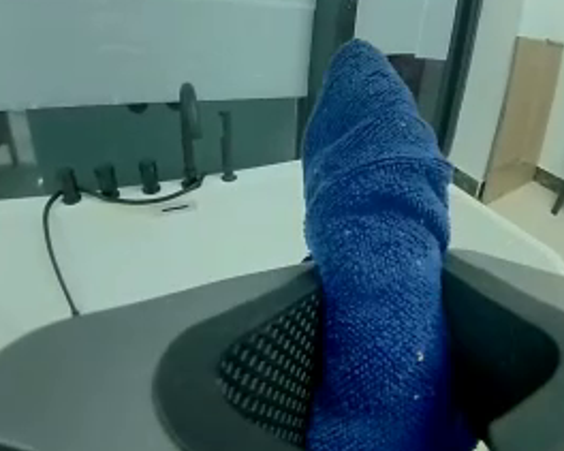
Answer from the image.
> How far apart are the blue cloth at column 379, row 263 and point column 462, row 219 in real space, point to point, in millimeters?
856 mm or so.
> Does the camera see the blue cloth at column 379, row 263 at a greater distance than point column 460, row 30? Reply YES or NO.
NO
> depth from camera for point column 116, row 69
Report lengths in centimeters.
Maybe 101.5 cm.
